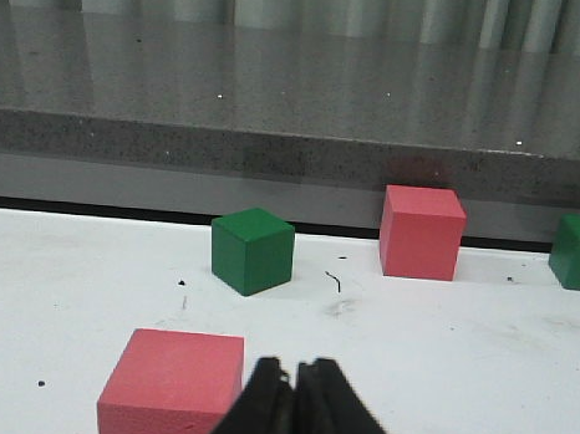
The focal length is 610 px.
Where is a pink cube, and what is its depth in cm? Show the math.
Location: (422, 225)
Edge pixels: (419, 278), (426, 188)
Apparent size = √((426 - 419)² + (278 - 188)²) = 90 px
True size ≈ 7.9 cm
Depth = focal length · true size / apparent size = 610 · 7.9 / 90 = 53.5 cm
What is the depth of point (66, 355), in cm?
39.6
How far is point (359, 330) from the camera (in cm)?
44.7
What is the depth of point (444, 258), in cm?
51.0
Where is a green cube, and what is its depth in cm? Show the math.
Location: (250, 240)
Edge pixels: (253, 209), (253, 292)
Apparent size = 292 - 209 = 83 px
True size ≈ 6.8 cm
Depth = focal length · true size / apparent size = 610 · 6.8 / 83 = 50.0 cm
